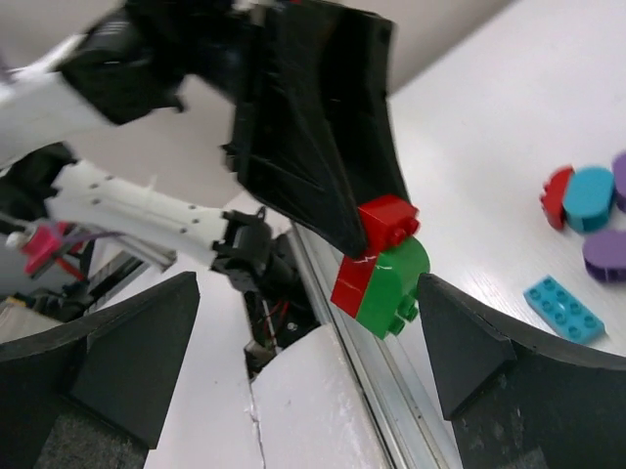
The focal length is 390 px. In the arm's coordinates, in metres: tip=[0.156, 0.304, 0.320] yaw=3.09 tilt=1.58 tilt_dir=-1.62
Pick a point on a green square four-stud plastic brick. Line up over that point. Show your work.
Green square four-stud plastic brick: pixel (387, 305)
Going straight down, the gripper lands at: (499, 436)
Error right in the picture ≈ 0.008 m, ignoring height (the point only appears left of the landing spot because of the viewpoint)
Error up in the picture ≈ 0.015 m
Picture right, in the arm's axes = (cos(yaw), sin(yaw)) = (cos(3.09), sin(3.09)) = (-0.999, 0.052)
Picture up, in the arm's axes = (-sin(yaw), cos(yaw)) = (-0.052, -0.999)
Move = error right * picture right + error up * picture up = 0.008 * (-0.999, 0.052) + 0.015 * (-0.052, -0.999) = (-0.009, -0.015) m
Target = tip + move = (0.156, 0.304) + (-0.009, -0.015) = (0.147, 0.289) m
Length of the move = sqrt((-0.009)^2 + (-0.015)^2) = 0.017 m
Lined up before moving (within 0.02 m)? 0.017 < 0.02, so yes
